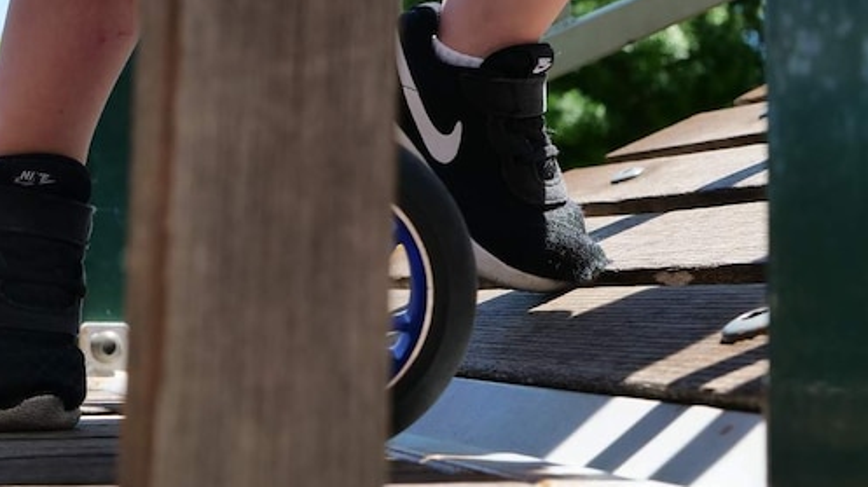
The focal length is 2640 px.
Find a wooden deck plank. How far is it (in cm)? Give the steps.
Location: (622, 344)
Opposite edges: (475, 334), (765, 351)
Apparent span = sqrt((765 - 475)^2 + (351 - 334)^2) = 290 px
Real span ≈ 11.3 cm
Distance = focal length * real span / apparent span = 2640 * 11.3 / 290 = 102.9 cm
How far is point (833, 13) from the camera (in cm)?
74.9
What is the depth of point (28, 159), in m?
1.036
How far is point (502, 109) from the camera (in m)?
1.102
